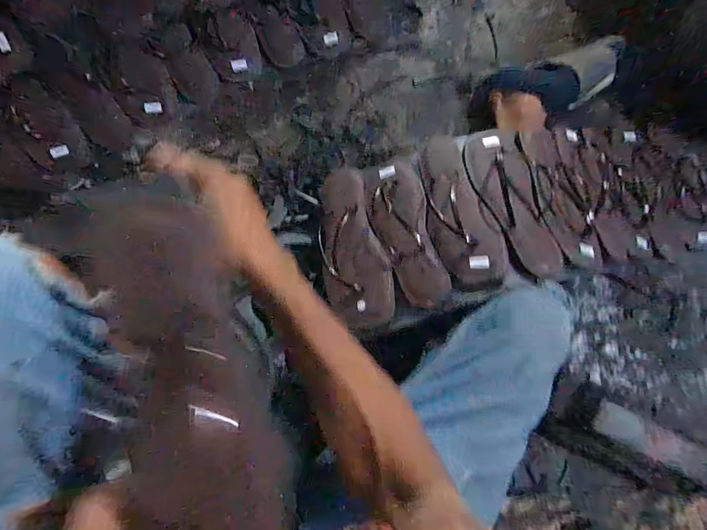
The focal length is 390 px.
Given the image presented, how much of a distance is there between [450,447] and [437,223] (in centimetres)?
27.9

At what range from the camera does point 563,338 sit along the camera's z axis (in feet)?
1.559

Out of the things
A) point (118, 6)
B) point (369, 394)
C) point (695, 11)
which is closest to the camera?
point (369, 394)

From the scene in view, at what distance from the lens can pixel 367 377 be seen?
1.101 ft

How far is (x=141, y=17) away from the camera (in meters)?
0.566

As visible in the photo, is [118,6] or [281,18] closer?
[118,6]

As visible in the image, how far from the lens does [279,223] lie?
64.6cm

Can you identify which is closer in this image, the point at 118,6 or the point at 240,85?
the point at 118,6

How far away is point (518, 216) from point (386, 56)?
1.291 feet

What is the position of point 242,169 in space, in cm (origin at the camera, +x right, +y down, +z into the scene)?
(-19.1, -16.4, 66.2)

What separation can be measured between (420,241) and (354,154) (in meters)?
0.224

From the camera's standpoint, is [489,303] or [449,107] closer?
[489,303]

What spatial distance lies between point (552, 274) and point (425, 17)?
53.1cm

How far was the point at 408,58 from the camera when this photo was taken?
27.58 inches

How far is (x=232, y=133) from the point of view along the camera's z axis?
2.184 feet

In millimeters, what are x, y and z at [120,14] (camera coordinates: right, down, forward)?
(-334, -360, 555)

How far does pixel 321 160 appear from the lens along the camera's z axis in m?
0.667

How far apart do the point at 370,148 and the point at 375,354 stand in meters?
0.356

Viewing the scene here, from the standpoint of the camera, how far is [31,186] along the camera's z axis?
1.842ft

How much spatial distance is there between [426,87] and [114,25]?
1.623 ft

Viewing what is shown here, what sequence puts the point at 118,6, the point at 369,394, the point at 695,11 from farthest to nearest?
the point at 695,11, the point at 118,6, the point at 369,394

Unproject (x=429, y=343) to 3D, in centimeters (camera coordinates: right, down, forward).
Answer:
(9.6, 9.8, 48.6)

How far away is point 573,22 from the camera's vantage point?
699mm
